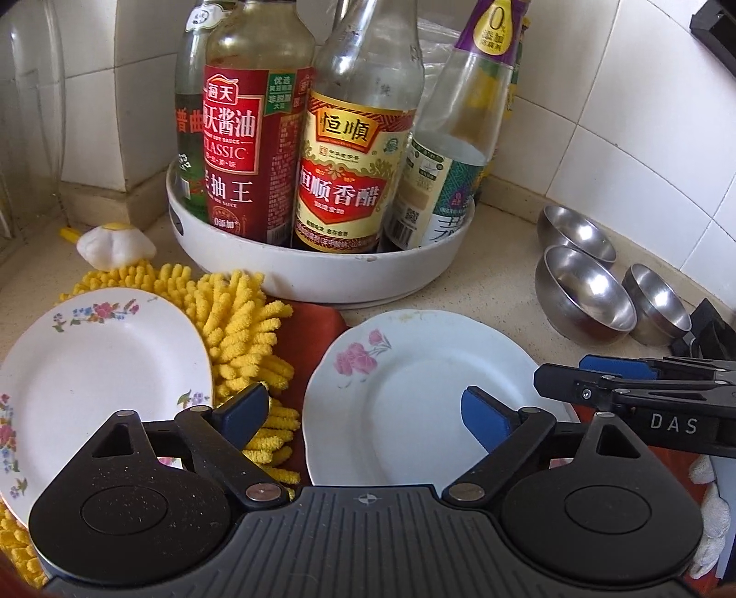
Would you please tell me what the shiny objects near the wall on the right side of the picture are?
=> Small metal bowls
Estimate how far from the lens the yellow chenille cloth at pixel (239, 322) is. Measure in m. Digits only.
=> 0.187
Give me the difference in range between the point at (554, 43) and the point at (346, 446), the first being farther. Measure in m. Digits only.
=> 0.111
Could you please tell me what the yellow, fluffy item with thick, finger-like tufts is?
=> It is a yellow chenille cleaning cloth or mat.
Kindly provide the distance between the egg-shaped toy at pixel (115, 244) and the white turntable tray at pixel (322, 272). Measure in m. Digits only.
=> 0.161
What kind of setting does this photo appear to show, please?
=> A kitchen countertop
